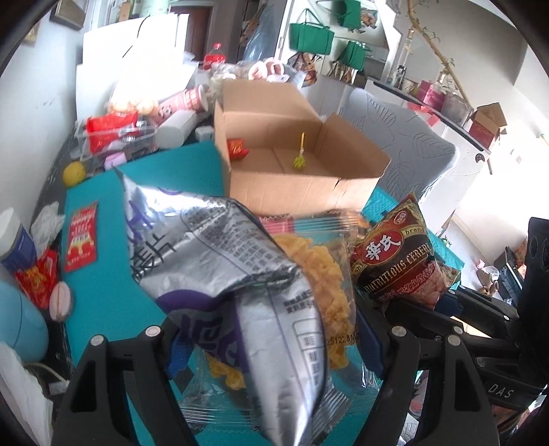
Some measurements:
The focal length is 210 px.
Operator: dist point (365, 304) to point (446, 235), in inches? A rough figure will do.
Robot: 93 in
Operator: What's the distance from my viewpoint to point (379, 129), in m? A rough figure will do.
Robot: 0.59 m
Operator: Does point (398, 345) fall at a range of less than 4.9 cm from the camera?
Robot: no
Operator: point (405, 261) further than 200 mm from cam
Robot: no
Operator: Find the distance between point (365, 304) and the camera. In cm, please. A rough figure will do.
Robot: 9 cm
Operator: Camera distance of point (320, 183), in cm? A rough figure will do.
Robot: 27 cm
